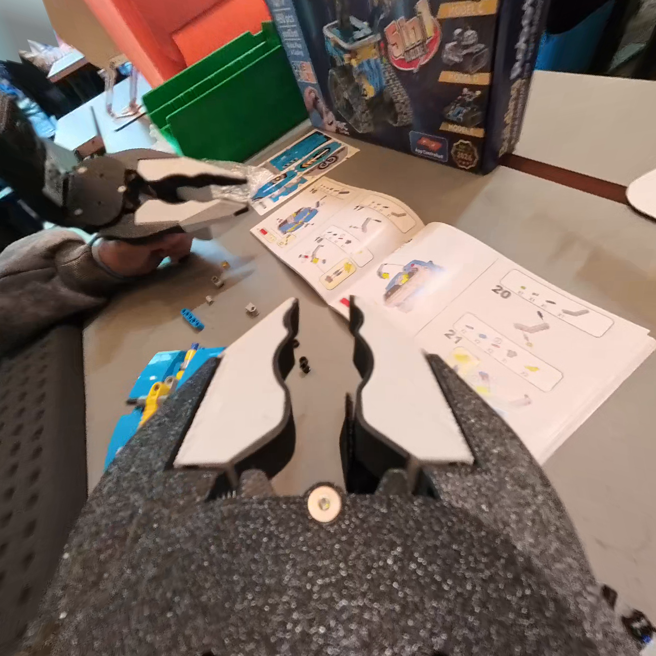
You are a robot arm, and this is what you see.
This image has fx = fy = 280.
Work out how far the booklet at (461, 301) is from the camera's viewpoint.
216 millimetres.
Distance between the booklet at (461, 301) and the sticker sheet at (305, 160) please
340 millimetres.
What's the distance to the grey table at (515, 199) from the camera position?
263 millimetres.
